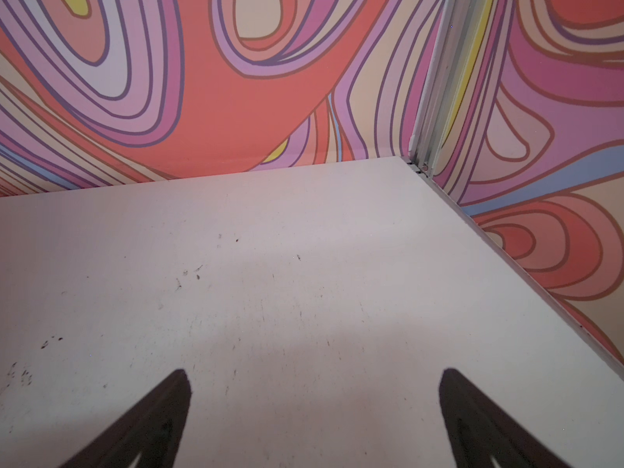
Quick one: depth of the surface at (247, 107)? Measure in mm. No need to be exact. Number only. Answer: 377
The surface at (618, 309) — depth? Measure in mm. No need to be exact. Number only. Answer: 226
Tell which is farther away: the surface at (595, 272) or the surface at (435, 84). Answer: surface at (435, 84)
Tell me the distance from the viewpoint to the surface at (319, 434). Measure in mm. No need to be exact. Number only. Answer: 161
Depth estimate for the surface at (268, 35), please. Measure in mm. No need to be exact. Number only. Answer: 338
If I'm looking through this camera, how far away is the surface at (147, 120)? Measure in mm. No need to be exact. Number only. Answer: 369
